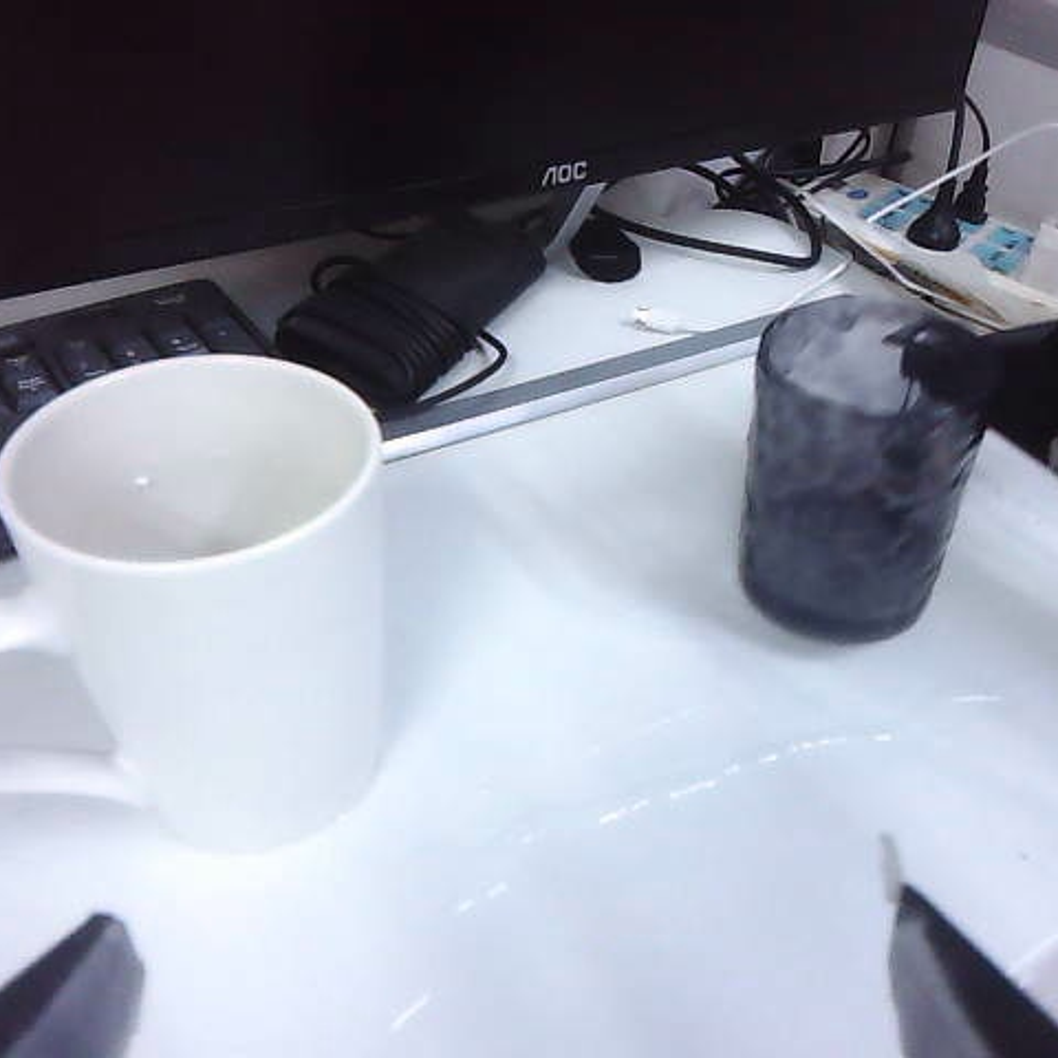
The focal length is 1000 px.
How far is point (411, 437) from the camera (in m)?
0.435
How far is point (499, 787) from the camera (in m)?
0.318
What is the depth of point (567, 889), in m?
0.295
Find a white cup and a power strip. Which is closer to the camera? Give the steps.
White cup: at (188, 501), depth ≈ 28.5 cm
Power strip: at (970, 281), depth ≈ 62.5 cm
Compare the depths: 28.5 < 62.5
Closer to the camera: white cup
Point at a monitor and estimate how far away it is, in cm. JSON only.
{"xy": [65, 144], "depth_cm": 33.5}
